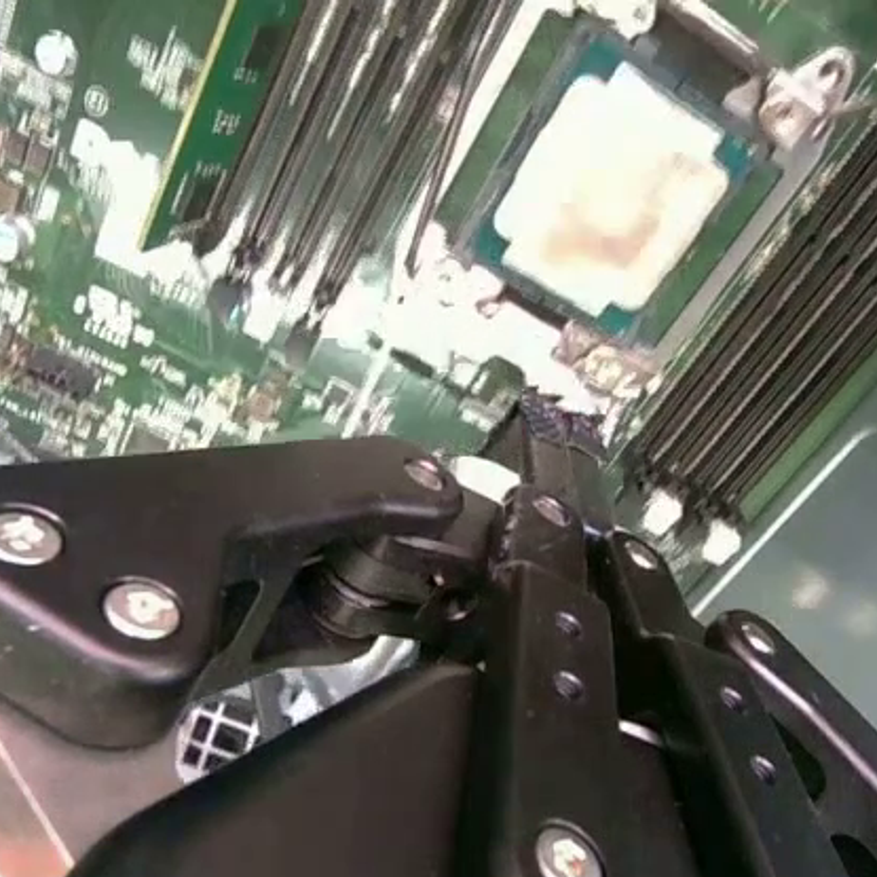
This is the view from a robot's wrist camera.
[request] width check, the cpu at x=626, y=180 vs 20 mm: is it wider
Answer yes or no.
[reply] yes
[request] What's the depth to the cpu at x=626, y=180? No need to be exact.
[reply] 19 cm
